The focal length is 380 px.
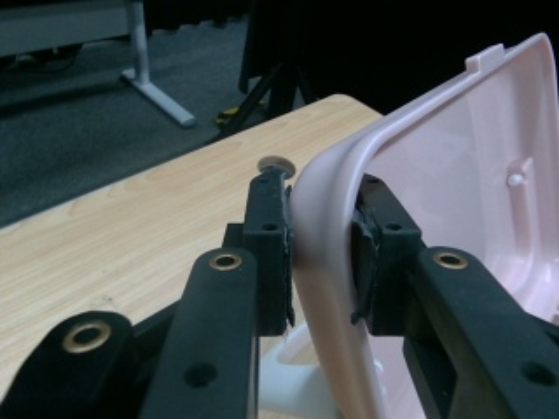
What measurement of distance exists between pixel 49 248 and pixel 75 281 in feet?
0.16

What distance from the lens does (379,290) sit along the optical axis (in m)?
0.08

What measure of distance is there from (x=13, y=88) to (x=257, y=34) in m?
1.12

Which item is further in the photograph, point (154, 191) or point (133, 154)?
point (133, 154)

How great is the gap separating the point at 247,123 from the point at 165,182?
130.2cm

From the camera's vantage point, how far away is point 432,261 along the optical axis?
0.07 meters

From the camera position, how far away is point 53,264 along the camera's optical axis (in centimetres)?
33.8

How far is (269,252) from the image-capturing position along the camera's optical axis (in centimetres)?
8.2

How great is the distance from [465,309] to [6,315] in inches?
13.76

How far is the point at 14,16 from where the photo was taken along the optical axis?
138.4 centimetres

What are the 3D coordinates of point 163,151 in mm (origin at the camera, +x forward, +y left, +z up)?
(1521, 463, 234)

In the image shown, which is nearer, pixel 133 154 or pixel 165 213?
pixel 165 213

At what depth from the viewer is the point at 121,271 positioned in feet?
1.13

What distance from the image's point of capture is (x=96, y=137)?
5.006ft

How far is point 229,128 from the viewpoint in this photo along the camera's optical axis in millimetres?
1489

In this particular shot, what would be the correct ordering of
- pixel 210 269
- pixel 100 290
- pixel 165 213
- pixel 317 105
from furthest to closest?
pixel 317 105 → pixel 165 213 → pixel 100 290 → pixel 210 269

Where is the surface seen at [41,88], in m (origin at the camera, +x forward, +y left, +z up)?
(1.701, 1.064, 0.542)

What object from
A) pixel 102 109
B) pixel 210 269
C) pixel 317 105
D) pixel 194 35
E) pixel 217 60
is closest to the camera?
pixel 210 269

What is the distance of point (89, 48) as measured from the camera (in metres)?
2.01

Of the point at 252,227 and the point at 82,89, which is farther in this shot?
the point at 82,89

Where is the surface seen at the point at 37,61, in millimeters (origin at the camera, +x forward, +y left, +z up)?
(1826, 1159, 708)

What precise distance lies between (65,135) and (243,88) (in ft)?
2.40

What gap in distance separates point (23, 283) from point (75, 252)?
0.154 ft
